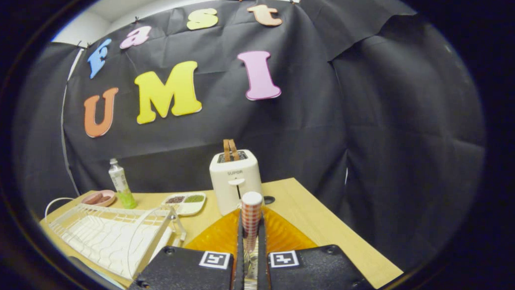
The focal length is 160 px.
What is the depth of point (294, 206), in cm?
39.1
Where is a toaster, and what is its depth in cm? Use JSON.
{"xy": [235, 175], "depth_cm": 35.7}
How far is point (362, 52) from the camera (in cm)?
44.2
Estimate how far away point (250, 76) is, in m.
0.688
